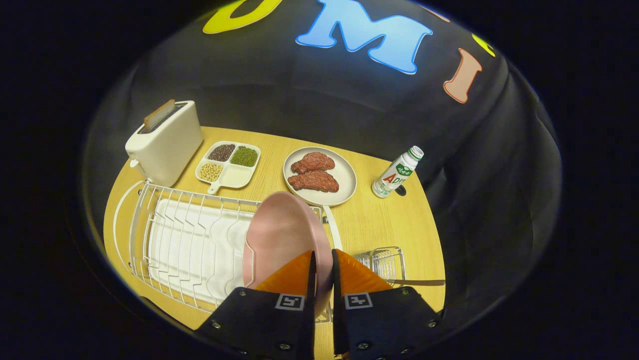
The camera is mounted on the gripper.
Q: How long would a straight line from the pink plate at (284,235) to the spot at pixel (415,160) be in mm? Leave out the unit.
A: 337
Q: Which object lies further away from the lens, the pink plate at (284,235) or the spot at pixel (333,137)?
A: spot at pixel (333,137)
Q: Is the distance from the camera to the spot at pixel (435,246) greater than the distance to the spot at pixel (197,262)? Answer yes or no.
A: yes
Q: Quick one: depth of the spot at pixel (250,77) in mm? Leave out the unit.
A: 339
Q: The spot at pixel (218,201) vs the spot at pixel (372,279): how much deeper into the scene is the first in mm? Leave out the unit.
A: 224
Q: Find the distance between the spot at pixel (415,160) and the camera. Give it in mm. Leave out the unit.
A: 345
